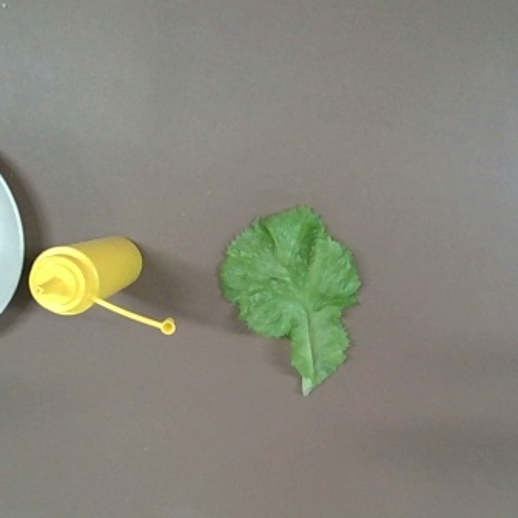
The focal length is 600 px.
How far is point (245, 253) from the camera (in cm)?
53.0
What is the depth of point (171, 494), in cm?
60.2
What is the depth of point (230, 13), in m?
0.49
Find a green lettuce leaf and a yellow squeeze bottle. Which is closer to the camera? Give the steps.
Green lettuce leaf: pixel (289, 278), depth ≈ 52.9 cm
Yellow squeeze bottle: pixel (73, 278), depth ≈ 39.9 cm
Depths: 39.9 < 52.9
Closer to the camera: yellow squeeze bottle
